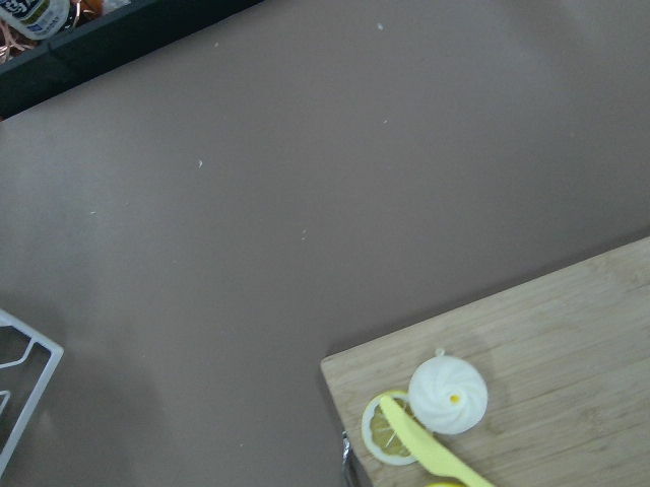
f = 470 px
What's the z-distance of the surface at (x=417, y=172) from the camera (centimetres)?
42.5
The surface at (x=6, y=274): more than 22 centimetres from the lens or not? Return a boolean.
True
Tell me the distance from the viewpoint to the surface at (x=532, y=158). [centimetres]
41.2
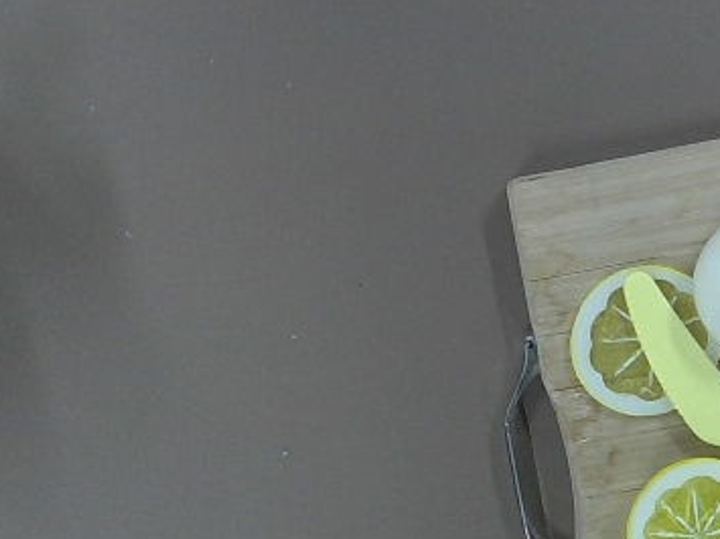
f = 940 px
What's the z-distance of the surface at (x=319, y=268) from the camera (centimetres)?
38.7
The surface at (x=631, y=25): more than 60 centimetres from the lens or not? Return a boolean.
False
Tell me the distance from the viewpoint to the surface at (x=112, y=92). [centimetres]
39.2
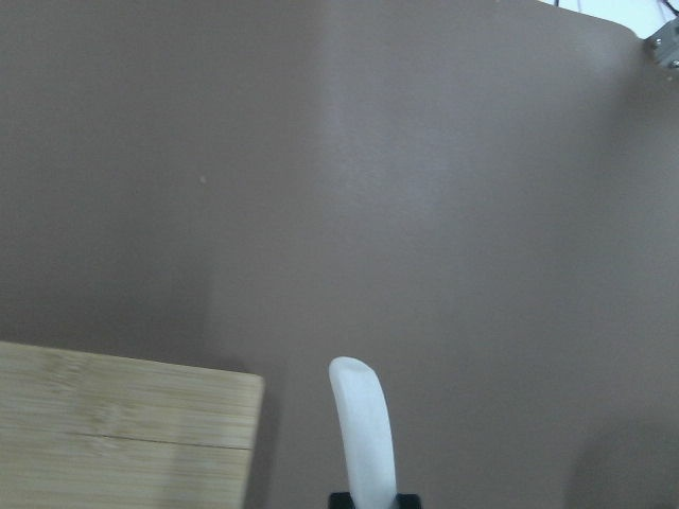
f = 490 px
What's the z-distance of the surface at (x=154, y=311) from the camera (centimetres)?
24.6
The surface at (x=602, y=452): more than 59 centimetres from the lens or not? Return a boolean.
False
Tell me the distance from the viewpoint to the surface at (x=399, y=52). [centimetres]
35.8
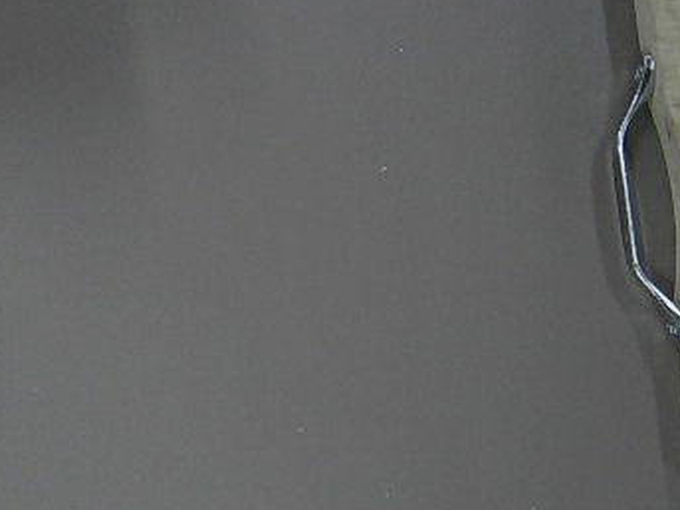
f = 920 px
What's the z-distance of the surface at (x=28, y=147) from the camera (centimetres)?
36.6
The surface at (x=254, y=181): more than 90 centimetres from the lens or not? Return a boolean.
False
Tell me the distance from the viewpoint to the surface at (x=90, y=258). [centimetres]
36.4
